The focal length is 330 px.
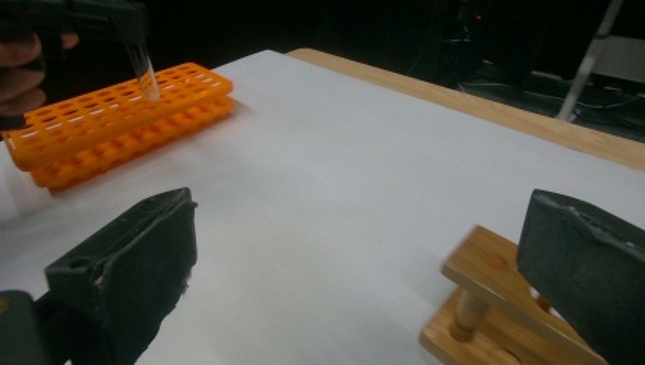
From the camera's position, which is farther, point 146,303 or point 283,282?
point 283,282

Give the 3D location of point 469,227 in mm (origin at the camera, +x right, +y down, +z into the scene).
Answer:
(126, 39, 282)

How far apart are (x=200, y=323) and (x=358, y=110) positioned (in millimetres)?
326

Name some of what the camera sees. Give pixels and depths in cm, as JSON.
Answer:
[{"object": "orange rack", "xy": [114, 120], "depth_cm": 37.0}]

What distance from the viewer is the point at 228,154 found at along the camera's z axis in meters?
0.388

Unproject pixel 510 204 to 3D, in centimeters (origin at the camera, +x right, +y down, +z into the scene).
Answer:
(17.2, 2.1, 30.0)

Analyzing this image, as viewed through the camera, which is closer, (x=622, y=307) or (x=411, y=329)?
(x=622, y=307)

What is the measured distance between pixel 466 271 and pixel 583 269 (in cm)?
8.7

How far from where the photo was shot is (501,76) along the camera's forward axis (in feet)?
6.153

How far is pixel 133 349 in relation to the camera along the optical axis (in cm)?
6.3

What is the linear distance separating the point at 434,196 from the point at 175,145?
310 millimetres

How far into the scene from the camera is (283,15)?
146.6cm

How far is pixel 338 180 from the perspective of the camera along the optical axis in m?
0.341

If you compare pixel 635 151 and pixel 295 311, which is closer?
pixel 295 311

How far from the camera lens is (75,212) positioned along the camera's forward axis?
0.325m

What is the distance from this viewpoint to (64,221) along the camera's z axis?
0.316 metres

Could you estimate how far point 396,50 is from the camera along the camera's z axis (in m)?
1.527

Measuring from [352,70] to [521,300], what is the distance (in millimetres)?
536
